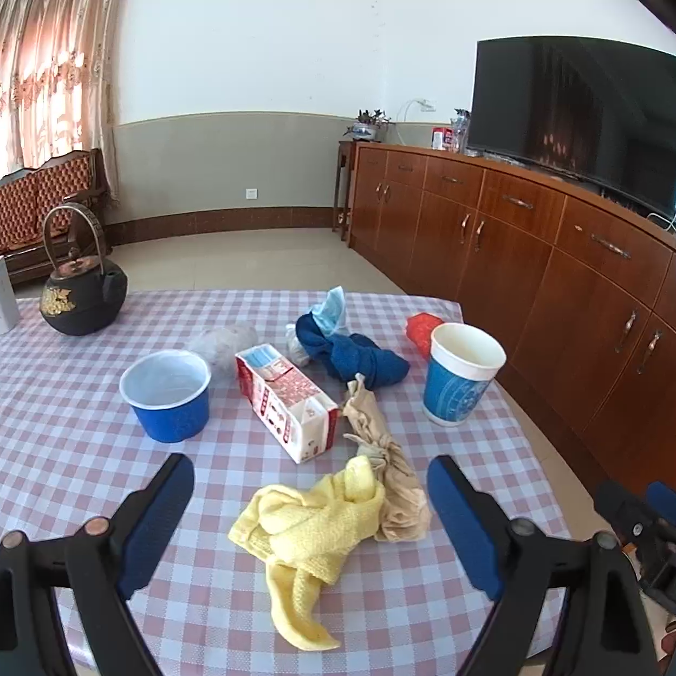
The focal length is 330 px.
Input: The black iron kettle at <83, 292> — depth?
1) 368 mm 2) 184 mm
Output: 1
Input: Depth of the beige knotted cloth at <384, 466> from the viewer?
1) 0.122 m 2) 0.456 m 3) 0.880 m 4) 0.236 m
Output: 4
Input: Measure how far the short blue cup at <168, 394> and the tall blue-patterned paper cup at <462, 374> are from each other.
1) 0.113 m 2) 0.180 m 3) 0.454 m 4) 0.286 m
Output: 4
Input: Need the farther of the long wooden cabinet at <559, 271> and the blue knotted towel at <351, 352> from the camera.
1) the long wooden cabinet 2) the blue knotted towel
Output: 1
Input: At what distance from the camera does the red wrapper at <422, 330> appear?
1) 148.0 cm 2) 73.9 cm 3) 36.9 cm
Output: 3
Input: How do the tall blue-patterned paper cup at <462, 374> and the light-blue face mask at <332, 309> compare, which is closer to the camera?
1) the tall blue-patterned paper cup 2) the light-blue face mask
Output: 1
